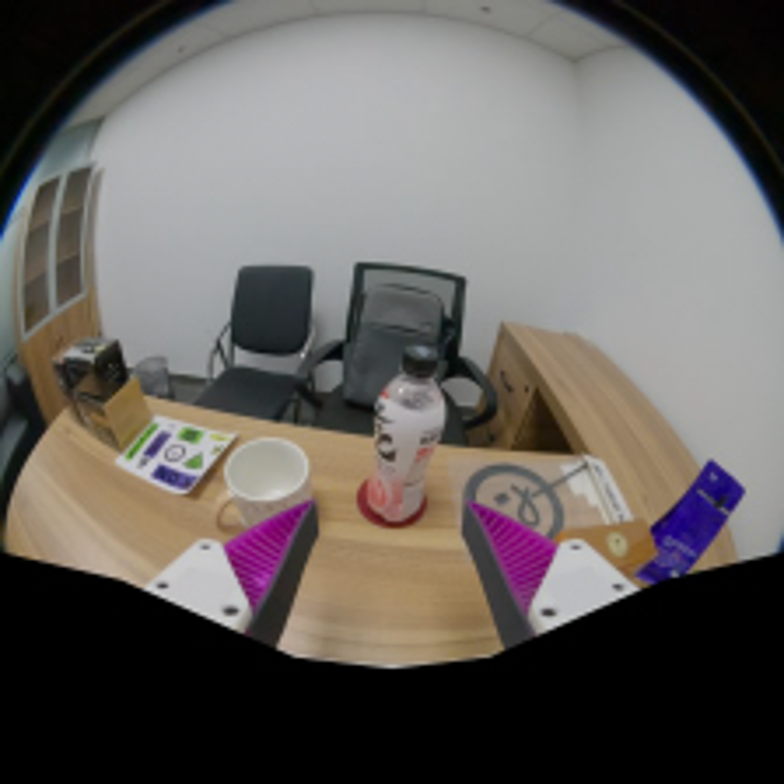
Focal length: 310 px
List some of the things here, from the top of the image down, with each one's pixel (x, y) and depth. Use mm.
- black office chair: [390, 309], 979 mm
- black office chair: [271, 316], 1228 mm
- gray trash bin: [152, 376], 1392 mm
- pink plastic bottle: [411, 407], 264 mm
- wooden cabinet: [523, 421], 858 mm
- white sticker sheet: [173, 456], 368 mm
- white mug: [267, 477], 335 mm

